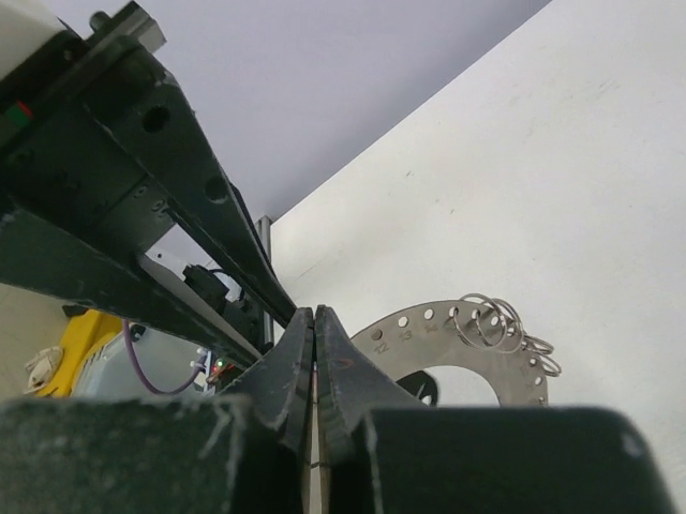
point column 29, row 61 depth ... 10.9cm
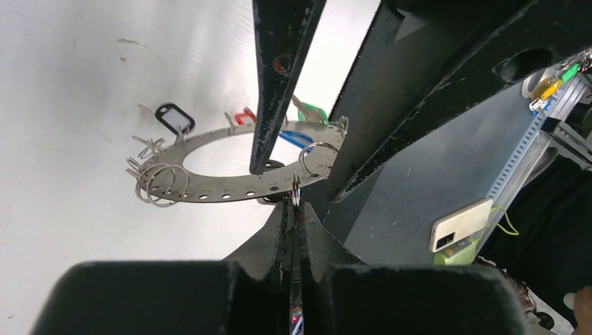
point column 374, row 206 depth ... 50.3cm
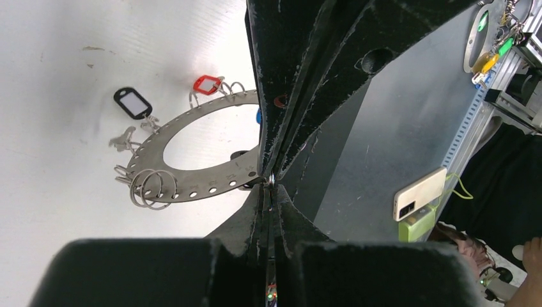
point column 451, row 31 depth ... 49.1cm
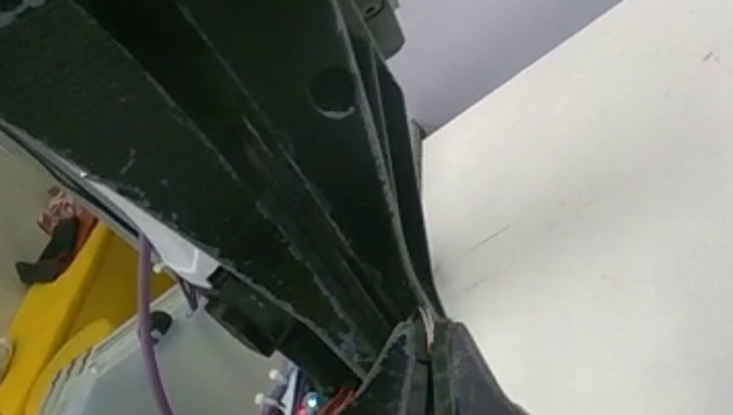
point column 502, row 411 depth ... 10.0cm
